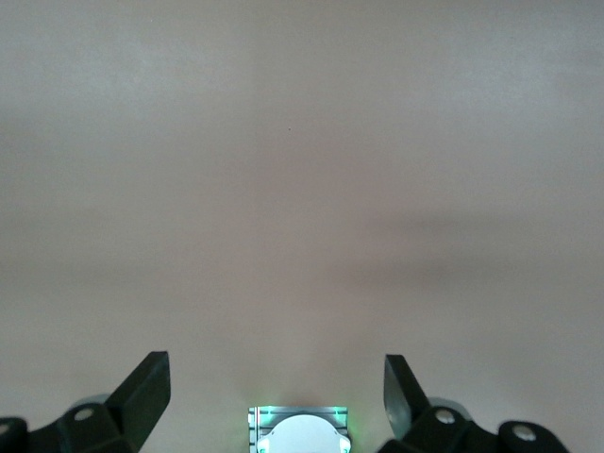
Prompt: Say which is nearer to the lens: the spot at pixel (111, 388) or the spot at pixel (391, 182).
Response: the spot at pixel (391, 182)

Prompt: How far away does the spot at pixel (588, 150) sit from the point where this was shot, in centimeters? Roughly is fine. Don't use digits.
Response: sixty centimetres

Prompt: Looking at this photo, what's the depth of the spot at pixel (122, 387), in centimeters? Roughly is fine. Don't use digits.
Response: twelve centimetres

